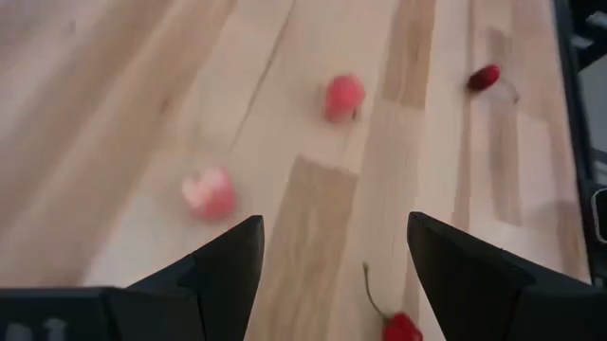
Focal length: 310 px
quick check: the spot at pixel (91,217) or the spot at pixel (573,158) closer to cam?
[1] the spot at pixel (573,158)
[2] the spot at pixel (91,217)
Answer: 2
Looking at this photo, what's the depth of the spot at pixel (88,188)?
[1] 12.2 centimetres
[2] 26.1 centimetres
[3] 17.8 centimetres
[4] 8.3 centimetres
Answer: 3
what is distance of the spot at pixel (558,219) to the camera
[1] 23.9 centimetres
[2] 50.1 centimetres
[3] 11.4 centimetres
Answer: 1
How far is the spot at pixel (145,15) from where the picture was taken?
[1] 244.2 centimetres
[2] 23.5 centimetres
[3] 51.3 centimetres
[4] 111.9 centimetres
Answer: 2
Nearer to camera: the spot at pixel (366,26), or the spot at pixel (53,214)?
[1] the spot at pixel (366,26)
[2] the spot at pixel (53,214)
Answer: 2
